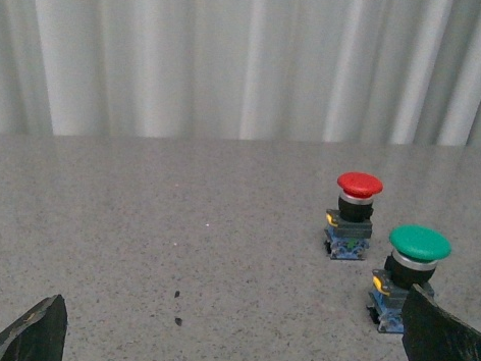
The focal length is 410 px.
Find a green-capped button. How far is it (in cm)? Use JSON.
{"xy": [418, 243], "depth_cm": 27.3}
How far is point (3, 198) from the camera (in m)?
0.49
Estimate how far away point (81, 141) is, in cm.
69.2
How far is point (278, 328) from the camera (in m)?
0.30
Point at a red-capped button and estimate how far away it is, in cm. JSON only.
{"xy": [359, 185], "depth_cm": 35.2}
